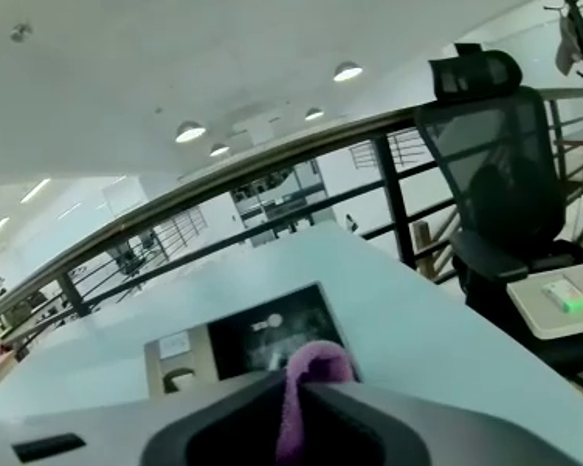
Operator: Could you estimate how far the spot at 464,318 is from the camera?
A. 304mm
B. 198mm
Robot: B. 198mm
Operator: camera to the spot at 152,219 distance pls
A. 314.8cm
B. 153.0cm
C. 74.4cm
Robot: C. 74.4cm
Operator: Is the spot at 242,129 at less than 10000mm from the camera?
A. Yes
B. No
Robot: A. Yes
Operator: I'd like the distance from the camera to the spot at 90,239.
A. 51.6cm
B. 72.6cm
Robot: B. 72.6cm
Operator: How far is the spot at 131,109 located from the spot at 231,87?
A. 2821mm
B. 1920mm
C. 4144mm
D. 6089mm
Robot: B. 1920mm
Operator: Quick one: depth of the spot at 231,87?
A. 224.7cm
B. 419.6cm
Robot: B. 419.6cm
